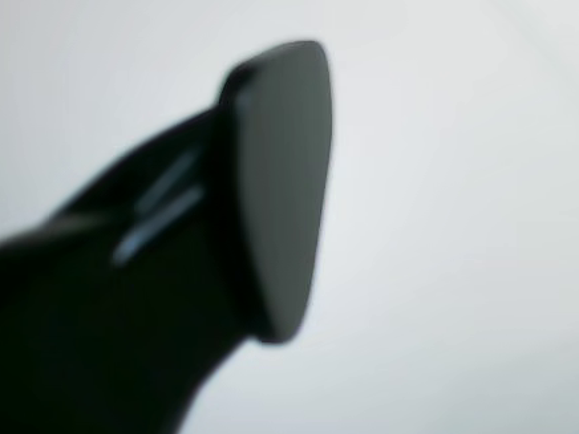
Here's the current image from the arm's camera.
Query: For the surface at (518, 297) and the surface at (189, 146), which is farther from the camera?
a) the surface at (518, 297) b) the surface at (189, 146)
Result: a
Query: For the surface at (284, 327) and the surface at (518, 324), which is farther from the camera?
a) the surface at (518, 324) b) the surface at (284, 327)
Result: a
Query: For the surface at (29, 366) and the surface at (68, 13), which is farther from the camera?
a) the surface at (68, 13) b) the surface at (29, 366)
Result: a
